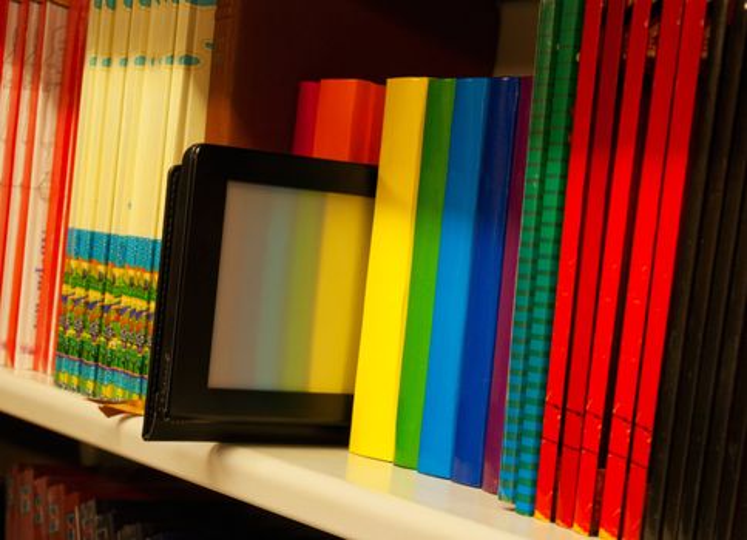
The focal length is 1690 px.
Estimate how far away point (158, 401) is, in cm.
77.4
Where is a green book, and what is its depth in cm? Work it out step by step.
Position in the image: (425, 270)
Edge pixels: (403, 465), (443, 79)
Size in the image = √((443 − 403)² + (465 − 79)²) = 388 px
Physical size ≈ 18.1 cm
Depth = focal length × physical size / size in the image = 1690 × 18.1 / 388 = 78.8 cm
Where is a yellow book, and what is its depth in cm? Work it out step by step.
Position in the image: (388, 270)
Edge pixels: (369, 455), (409, 79)
Size in the image = √((409 − 369)² + (455 − 79)²) = 378 px
Physical size ≈ 18.0 cm
Depth = focal length × physical size / size in the image = 1690 × 18.0 / 378 = 80.5 cm
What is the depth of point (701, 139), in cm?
67.3
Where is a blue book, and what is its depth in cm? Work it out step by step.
Position in the image: (483, 284)
Edge pixels: (465, 482), (505, 77)
Size in the image = √((505 − 465)² + (482 − 77)²) = 407 px
Physical size ≈ 18.5 cm
Depth = focal length × physical size / size in the image = 1690 × 18.5 / 407 = 76.8 cm
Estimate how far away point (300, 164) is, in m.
0.81
